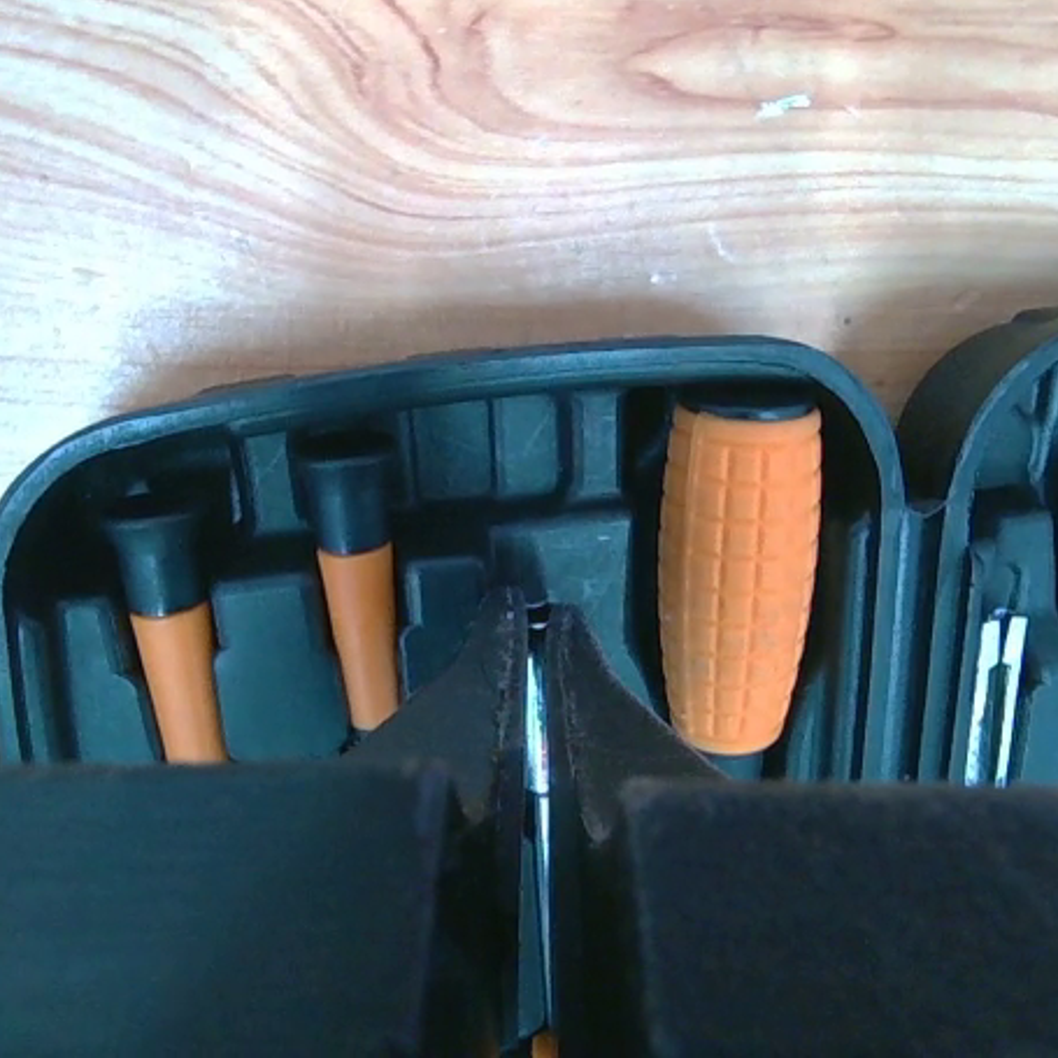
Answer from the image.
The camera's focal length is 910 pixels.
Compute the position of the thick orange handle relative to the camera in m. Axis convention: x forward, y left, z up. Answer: 0.143, -0.031, -0.010
